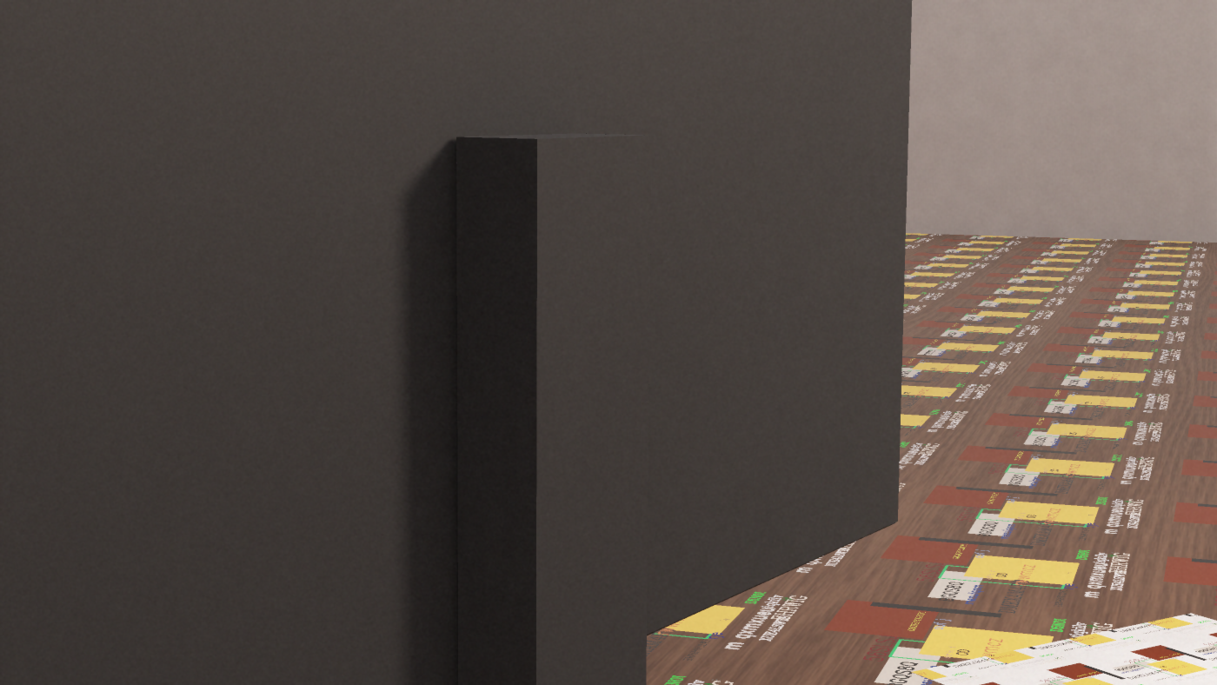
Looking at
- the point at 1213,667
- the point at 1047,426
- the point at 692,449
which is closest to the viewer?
the point at 692,449

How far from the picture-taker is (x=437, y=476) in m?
0.499

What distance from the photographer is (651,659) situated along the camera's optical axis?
996 mm

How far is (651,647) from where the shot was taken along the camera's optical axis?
1.018 metres

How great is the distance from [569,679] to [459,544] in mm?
47

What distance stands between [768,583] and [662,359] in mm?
580

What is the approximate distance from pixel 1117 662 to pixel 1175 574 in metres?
0.204

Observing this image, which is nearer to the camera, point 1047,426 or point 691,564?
point 691,564

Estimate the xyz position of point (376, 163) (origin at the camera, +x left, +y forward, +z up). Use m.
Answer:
(0.056, 0.469, 0.043)

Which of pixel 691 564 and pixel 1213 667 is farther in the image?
pixel 1213 667

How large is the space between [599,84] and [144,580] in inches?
8.21

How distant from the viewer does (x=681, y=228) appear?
1.955 ft

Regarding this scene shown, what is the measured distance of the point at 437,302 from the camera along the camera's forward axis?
494 mm

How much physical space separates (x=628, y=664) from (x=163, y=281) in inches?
7.50

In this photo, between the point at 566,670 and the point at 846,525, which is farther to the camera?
the point at 846,525

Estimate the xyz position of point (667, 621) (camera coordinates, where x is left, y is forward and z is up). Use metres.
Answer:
(-0.018, 0.607, -0.088)

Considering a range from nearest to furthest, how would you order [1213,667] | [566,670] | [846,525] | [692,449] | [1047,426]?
1. [566,670]
2. [692,449]
3. [846,525]
4. [1213,667]
5. [1047,426]

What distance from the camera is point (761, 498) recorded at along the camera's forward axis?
0.655 metres

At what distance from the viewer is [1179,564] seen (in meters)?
1.203

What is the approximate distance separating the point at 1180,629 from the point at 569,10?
2.177ft

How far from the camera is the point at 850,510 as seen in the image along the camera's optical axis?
0.717m

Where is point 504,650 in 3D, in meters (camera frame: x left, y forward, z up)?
(0.027, 0.502, -0.080)

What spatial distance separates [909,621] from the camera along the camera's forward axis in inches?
42.11
